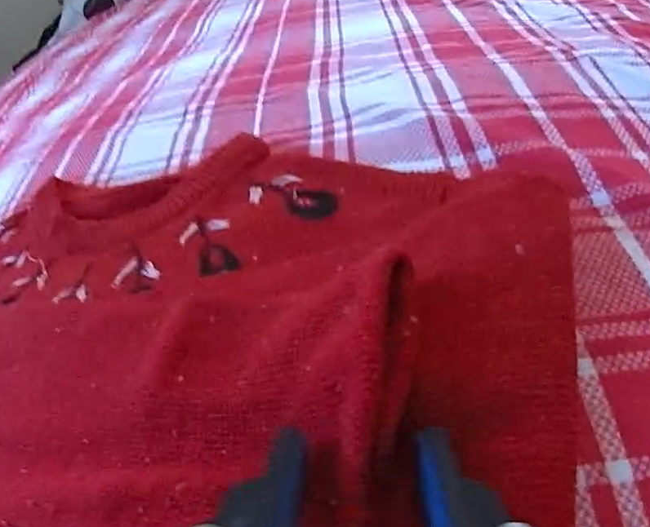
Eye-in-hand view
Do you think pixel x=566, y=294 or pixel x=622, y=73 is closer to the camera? Pixel x=566, y=294.
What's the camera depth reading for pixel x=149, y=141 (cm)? About 34.0 centimetres.
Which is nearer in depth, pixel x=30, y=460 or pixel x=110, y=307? Pixel x=30, y=460.
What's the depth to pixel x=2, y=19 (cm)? About 153.1 centimetres.
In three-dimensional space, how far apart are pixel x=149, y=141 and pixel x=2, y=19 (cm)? About 191.4 centimetres.
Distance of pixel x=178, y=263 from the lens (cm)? About 22.6 centimetres.
